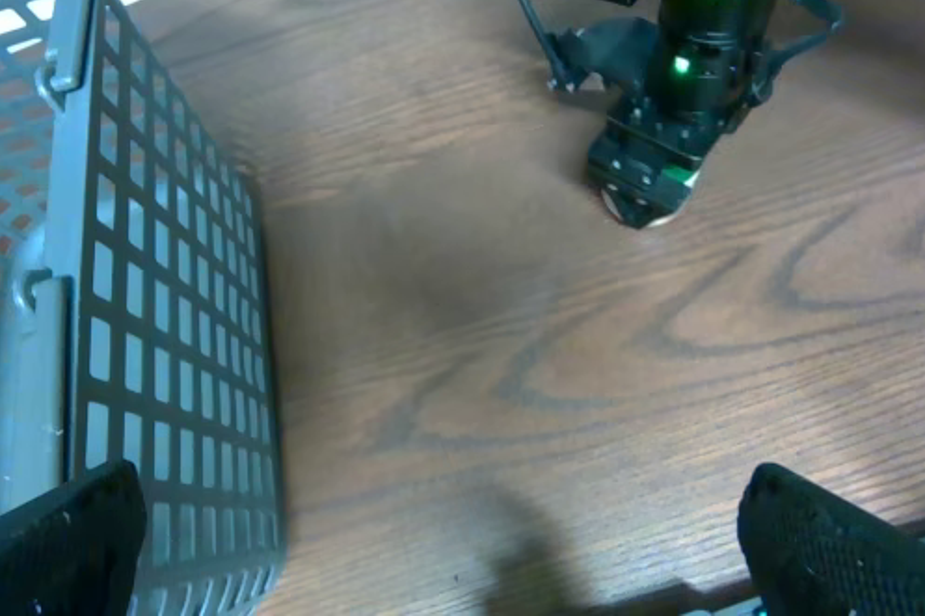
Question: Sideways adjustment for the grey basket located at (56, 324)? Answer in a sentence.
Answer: The lateral move that lines the hand up with the grey basket located at (56, 324) is 13.1 cm to the left.

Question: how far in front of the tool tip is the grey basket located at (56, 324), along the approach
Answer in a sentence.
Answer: Projected onto the approach axis, the distance from the fingertips to the grey basket located at (56, 324) comes to 10.6 cm.

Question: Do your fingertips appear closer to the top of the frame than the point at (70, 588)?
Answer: Yes.

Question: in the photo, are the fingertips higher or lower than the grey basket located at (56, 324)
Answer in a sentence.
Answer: In the photo, the fingertips appear lower than the grey basket located at (56, 324).

